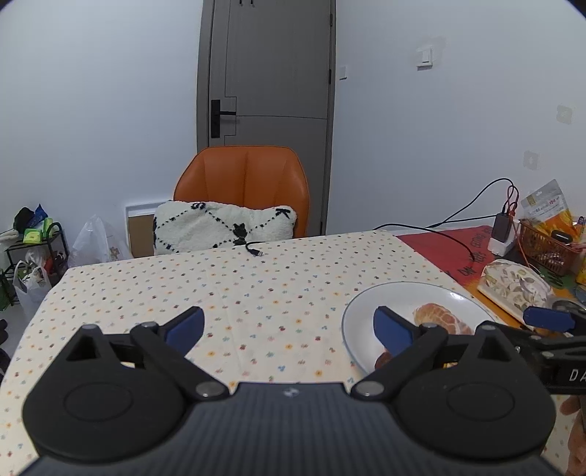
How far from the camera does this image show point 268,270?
45.5cm

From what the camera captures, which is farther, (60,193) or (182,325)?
(60,193)

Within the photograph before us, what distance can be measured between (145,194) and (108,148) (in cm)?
39.6

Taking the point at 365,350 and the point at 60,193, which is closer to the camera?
the point at 365,350

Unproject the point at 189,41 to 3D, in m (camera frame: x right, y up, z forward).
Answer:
(-0.604, 1.217, 1.212)

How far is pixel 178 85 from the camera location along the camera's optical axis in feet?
4.32

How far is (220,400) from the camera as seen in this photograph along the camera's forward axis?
0.06 metres

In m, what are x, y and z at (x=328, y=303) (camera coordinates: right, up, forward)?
(0.054, -0.083, 0.376)

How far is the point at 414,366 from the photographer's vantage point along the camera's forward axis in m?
0.07

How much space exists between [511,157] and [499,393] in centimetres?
95.2

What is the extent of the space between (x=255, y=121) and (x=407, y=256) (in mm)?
1388

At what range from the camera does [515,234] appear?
0.53m

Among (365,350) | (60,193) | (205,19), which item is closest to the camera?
(365,350)

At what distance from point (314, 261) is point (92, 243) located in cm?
136.4

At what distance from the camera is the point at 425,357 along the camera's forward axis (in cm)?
7.2

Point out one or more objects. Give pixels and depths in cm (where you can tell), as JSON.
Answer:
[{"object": "basket", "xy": [546, 245]}, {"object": "white cushion", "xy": [223, 227], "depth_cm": 83.9}, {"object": "pomelo segment", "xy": [439, 317]}, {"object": "orange chair", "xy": [244, 182], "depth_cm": 95.9}]

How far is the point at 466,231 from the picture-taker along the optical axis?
26.22 inches

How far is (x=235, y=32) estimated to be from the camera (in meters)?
1.27
